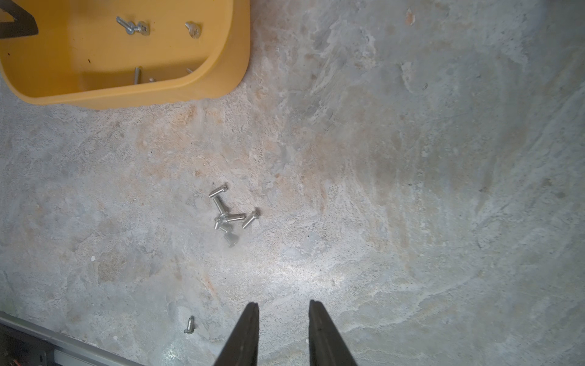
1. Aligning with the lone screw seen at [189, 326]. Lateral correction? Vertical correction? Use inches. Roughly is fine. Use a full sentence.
Before approaching the lone screw seen at [189, 326], the arm must first move 5in to the left and 7in down.
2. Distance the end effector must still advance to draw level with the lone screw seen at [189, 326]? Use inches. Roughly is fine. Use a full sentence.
For the fingertips to be even with the lone screw seen at [189, 326], the arm must advance 4in.
